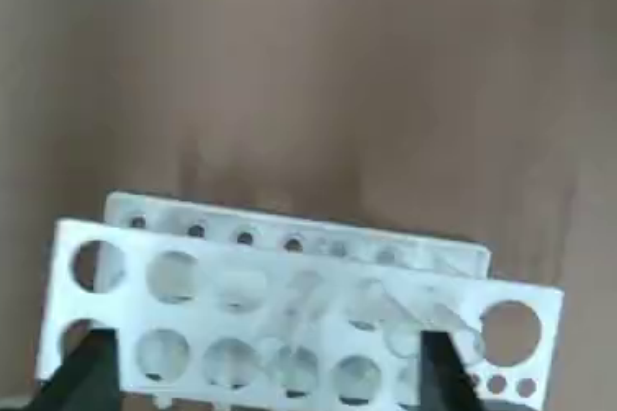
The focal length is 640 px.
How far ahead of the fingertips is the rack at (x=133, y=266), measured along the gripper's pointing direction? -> 0.108 metres.
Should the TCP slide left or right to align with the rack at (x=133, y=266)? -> Left.
